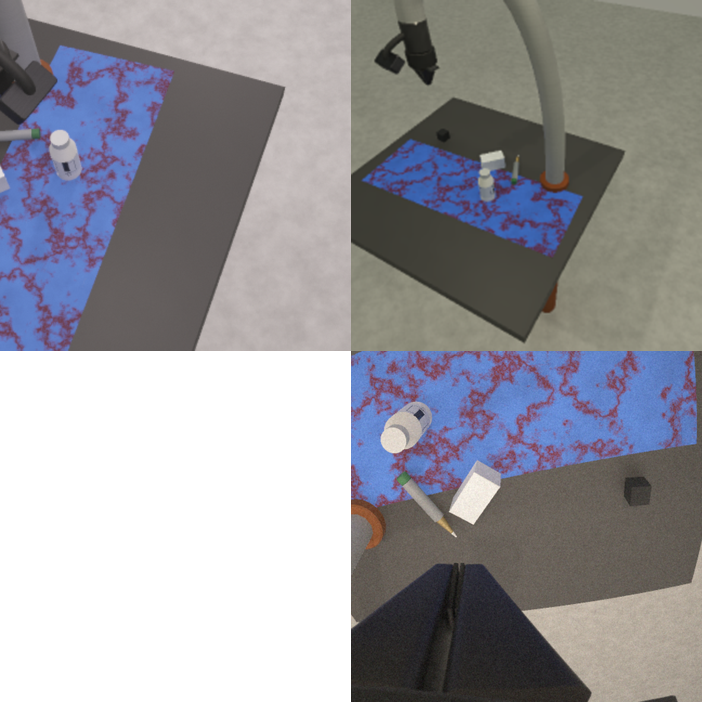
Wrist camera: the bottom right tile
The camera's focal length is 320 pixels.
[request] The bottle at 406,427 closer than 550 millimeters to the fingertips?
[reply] Yep.
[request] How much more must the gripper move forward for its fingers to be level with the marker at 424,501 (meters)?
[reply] Roughly 0.337 meters.
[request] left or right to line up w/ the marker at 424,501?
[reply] Left.
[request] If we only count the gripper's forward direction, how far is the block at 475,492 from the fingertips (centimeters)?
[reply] Roughly 30.9 centimeters.
